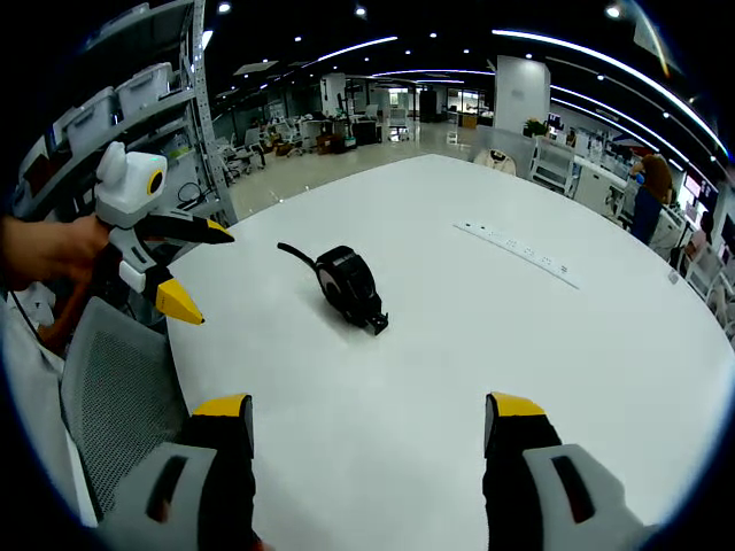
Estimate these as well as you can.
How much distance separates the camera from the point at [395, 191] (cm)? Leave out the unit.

65.5

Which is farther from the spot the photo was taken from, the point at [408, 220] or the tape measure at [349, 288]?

point at [408, 220]

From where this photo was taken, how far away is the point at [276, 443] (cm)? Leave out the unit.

19.9

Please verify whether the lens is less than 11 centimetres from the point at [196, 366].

no

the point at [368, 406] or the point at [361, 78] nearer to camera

point at [368, 406]

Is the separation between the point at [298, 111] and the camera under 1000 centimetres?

yes

